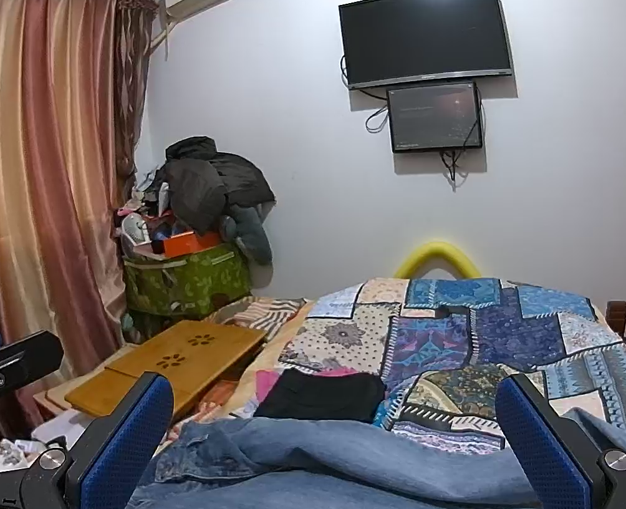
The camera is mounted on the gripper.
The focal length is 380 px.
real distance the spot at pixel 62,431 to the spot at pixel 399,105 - 1.68 m.
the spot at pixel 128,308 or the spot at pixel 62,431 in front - The spot at pixel 62,431.
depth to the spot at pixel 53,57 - 1.50 m.
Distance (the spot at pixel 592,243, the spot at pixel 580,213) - 0.15 m.
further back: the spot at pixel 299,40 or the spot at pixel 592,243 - The spot at pixel 299,40.
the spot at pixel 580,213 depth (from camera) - 1.40 m.
